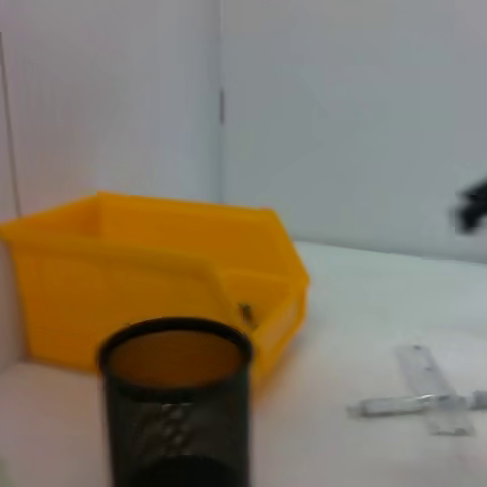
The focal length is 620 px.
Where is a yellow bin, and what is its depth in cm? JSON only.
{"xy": [108, 261], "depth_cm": 45.2}
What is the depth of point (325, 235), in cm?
84.7
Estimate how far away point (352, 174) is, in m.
0.811
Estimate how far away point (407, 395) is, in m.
0.478
